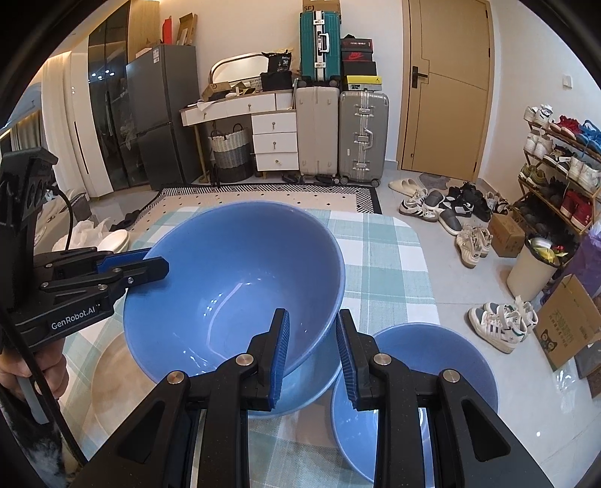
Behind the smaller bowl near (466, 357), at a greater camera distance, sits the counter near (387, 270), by 0.23 m.
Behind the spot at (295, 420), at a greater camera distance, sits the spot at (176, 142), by 1.49 m.
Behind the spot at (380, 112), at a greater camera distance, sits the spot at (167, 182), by 0.57 m.
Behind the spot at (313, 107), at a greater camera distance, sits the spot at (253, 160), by 0.55 m.
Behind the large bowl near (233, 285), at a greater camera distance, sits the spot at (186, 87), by 1.36 m.
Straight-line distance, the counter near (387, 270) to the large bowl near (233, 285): 0.33 m.
